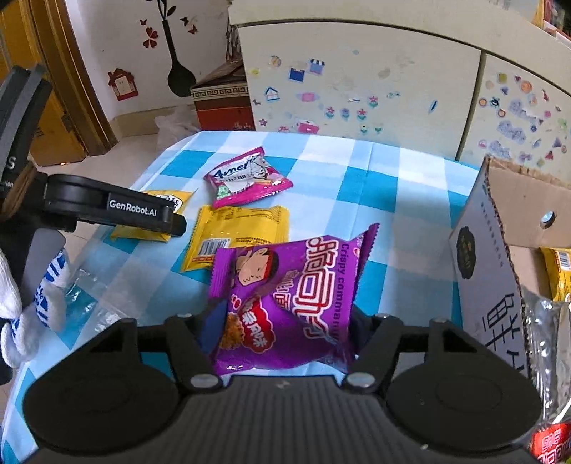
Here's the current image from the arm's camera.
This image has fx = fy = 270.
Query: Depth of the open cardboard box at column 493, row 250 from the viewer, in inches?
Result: 4.8
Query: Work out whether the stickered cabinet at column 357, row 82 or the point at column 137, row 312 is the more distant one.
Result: stickered cabinet at column 357, row 82
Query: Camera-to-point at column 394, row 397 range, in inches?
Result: 1.9
